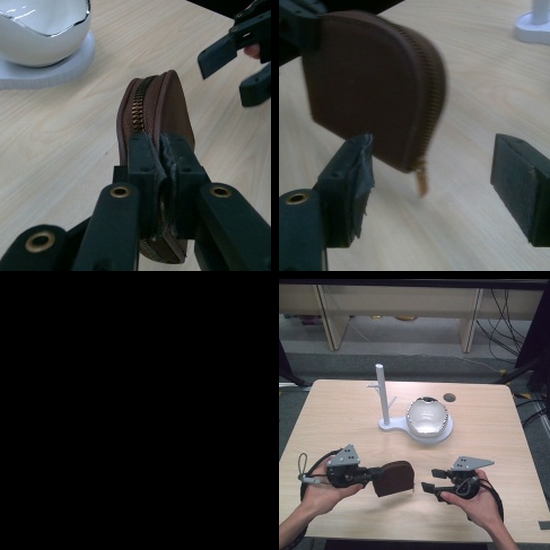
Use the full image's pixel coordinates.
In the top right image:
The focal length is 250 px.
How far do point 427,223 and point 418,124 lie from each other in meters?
0.078

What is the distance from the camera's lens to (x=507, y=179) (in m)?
0.091

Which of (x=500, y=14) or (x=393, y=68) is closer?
(x=393, y=68)

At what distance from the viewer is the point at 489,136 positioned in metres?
0.215

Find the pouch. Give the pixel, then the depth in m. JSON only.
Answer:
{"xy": [369, 85], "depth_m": 0.154}

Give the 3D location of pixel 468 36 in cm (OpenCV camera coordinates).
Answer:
(7.4, -13.6, 33.8)

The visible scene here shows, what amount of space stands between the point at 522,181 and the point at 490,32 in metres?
0.299

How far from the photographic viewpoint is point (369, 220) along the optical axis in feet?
0.635

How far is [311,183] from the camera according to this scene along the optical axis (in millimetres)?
240

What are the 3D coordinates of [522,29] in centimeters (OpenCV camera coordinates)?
(12.9, -12.6, 29.4)

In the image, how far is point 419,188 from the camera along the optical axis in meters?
0.184

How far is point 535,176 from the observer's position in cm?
7.4

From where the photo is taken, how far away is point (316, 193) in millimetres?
67

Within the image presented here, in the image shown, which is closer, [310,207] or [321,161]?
[310,207]

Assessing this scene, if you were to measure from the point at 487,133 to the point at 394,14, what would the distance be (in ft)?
1.197

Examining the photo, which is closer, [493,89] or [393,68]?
[393,68]

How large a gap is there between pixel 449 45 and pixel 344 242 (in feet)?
1.032

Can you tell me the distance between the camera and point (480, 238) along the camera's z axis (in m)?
0.161
